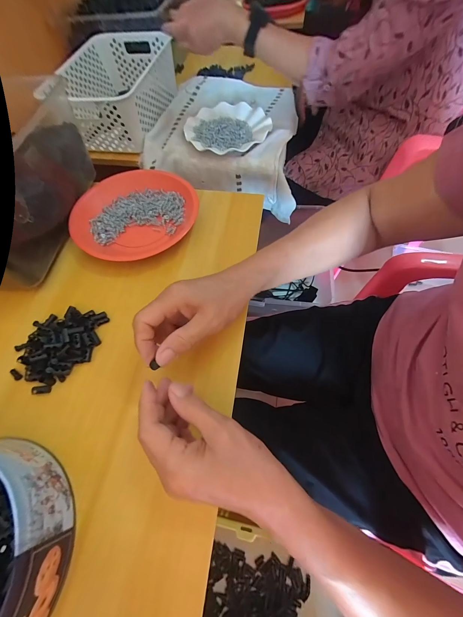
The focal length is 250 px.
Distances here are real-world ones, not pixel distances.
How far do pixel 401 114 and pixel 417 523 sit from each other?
0.735m

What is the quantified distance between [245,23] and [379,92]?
0.308 metres

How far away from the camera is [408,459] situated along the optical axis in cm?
29.7

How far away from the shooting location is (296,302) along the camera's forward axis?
542mm

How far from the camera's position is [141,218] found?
16.16 inches

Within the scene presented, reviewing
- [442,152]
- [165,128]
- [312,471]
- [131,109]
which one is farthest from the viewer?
[165,128]

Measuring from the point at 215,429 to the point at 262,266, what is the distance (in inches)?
6.69

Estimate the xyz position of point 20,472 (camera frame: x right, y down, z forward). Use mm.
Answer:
(-176, 137, 211)

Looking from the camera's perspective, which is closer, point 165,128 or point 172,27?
point 172,27

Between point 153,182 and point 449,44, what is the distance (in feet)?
1.927

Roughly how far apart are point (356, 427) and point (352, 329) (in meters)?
0.154

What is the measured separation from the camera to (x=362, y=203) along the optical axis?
0.309 metres

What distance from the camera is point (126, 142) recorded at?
547 mm

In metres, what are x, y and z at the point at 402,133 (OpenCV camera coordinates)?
(0.382, -0.391, 0.564)

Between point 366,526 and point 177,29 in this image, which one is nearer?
point 366,526

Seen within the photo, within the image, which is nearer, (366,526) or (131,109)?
(366,526)

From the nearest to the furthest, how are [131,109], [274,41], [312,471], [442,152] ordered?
[442,152], [312,471], [274,41], [131,109]

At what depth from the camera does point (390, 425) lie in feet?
1.034

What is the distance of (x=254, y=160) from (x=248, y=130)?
8.9cm

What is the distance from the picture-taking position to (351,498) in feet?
1.061

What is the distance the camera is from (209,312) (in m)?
0.250

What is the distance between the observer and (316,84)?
0.462 meters

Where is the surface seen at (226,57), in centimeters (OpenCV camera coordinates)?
(-1.3, -69.0, 69.6)
